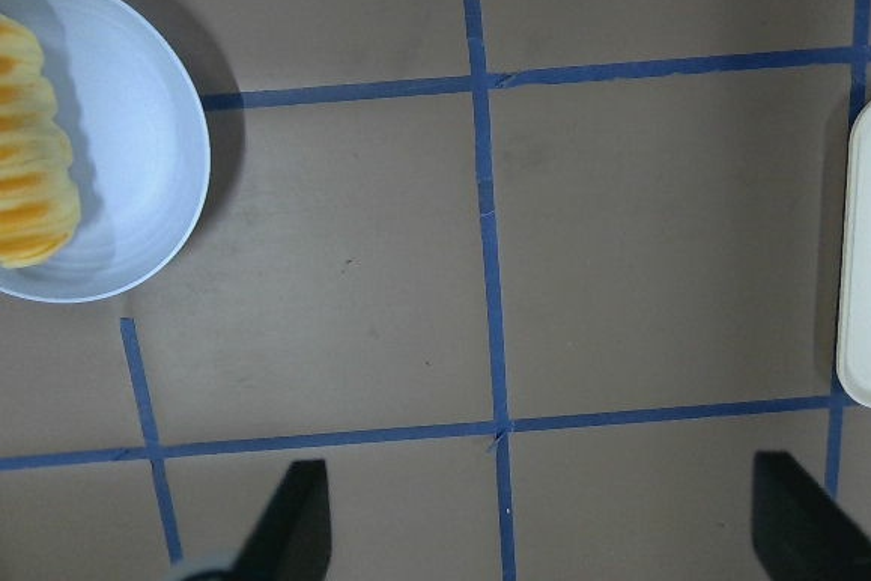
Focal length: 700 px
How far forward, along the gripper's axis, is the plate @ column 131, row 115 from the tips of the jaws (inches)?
10.9 inches
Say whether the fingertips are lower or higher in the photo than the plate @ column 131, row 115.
Lower
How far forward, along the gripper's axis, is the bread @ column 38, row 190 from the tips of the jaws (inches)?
9.8 inches
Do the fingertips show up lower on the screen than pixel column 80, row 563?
No
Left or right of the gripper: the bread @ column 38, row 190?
Left
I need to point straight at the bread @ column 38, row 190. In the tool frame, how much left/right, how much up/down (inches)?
Left: 10.8 inches, up: 2.0 inches
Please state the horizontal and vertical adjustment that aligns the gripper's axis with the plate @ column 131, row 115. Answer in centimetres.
Left: 23.1 centimetres, up: 9.5 centimetres
